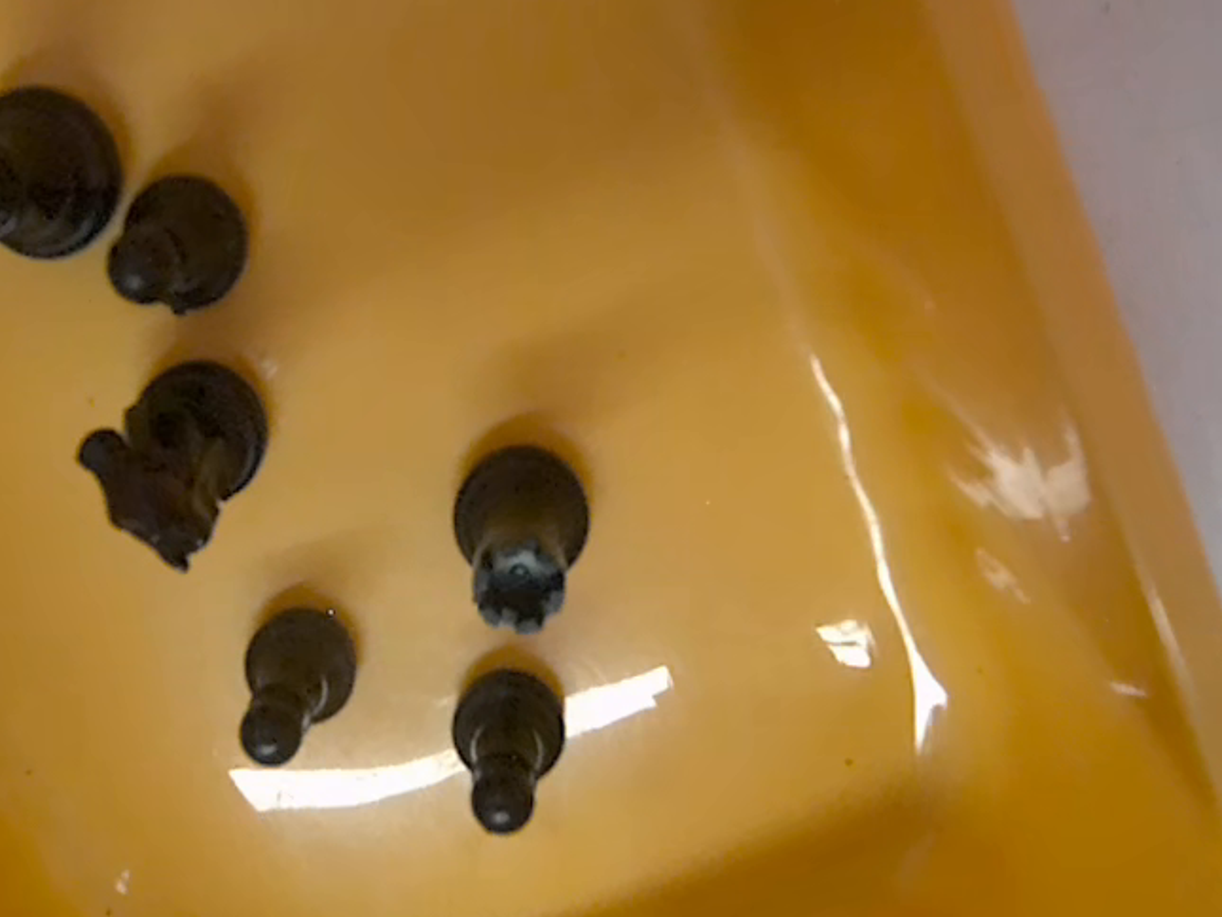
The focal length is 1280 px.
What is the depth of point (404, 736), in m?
0.183
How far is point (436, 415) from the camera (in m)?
0.169
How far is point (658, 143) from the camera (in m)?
0.155
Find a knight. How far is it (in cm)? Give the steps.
Position in the image: (173, 453)
Opposite edges: (125, 412), (237, 493)
Size in the image = √((237 - 125)² + (493 - 412)²) = 138 px
True size ≈ 1.7 cm
Depth = focal length · true size / size in the image = 1280 · 1.7 / 138 = 15.8 cm
